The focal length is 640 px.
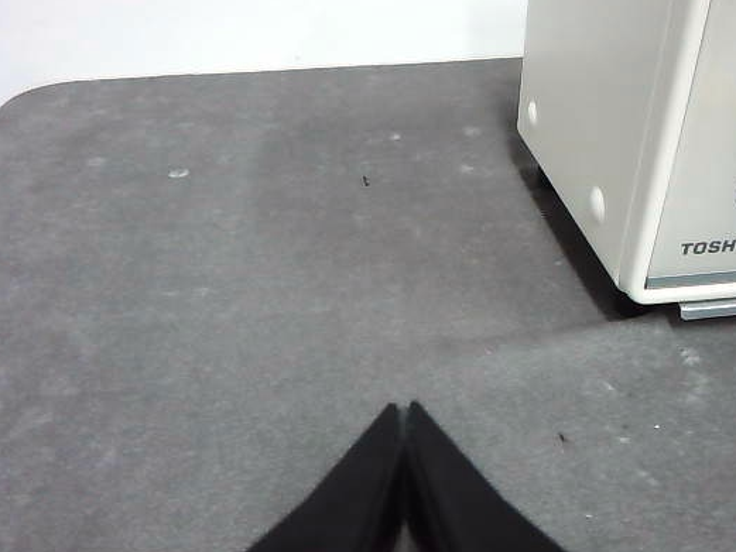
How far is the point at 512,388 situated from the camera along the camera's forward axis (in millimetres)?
290

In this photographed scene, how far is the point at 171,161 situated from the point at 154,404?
270 millimetres

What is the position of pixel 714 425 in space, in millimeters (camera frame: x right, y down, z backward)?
(146, 63, -266)

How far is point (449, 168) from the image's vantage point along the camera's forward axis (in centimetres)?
48.3

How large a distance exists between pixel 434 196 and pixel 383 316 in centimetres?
13.9

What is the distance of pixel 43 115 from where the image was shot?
61.5cm

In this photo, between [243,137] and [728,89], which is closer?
[728,89]

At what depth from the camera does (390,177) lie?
47.6cm

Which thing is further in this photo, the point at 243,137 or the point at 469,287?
the point at 243,137

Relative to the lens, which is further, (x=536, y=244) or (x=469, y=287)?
(x=536, y=244)

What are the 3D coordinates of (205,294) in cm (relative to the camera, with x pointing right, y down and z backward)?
(-9.0, 1.0, -36.4)

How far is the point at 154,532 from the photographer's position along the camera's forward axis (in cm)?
24.2

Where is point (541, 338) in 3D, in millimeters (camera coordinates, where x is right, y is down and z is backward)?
(87, 31, -318)

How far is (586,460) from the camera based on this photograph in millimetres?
255

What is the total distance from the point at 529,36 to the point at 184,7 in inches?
15.33

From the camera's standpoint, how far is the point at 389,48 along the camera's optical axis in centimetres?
69.1

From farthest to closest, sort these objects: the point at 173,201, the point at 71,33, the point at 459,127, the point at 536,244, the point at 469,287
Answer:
the point at 71,33
the point at 459,127
the point at 173,201
the point at 536,244
the point at 469,287

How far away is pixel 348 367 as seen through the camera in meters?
0.309

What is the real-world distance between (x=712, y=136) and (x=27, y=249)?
0.387m

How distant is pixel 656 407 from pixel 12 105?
0.636 metres

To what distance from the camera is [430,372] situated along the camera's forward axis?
11.91 inches

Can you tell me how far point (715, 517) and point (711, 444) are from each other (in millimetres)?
36

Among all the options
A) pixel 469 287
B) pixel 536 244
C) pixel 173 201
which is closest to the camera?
pixel 469 287
